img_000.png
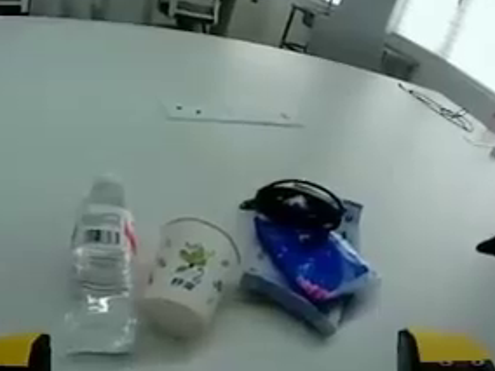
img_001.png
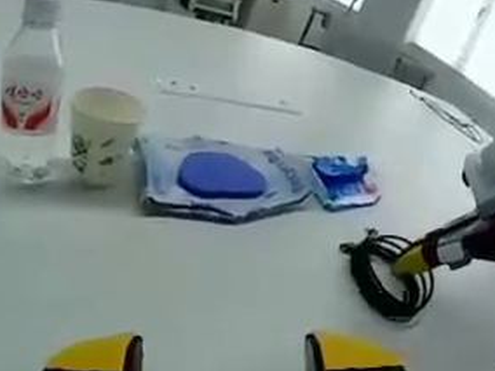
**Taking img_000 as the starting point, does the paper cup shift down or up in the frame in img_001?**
Up

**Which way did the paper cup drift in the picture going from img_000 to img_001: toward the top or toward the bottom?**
Toward the top

